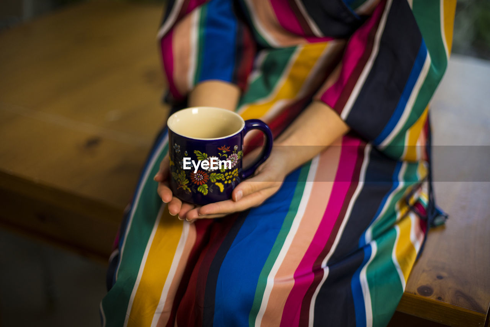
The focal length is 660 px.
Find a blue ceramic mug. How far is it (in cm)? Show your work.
Position in the image: (210, 152)
Endpoints: (178, 197), (237, 114)
Size in the image = √((237 − 178)² + (197 − 114)²) = 102 px
Physical size ≈ 11.2 cm
Distance from the camera = focal length × physical size / size in the image = 660 × 11.2 / 102 = 72.5 cm
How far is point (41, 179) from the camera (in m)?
1.03
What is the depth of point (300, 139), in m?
0.82
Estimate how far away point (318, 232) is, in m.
0.78
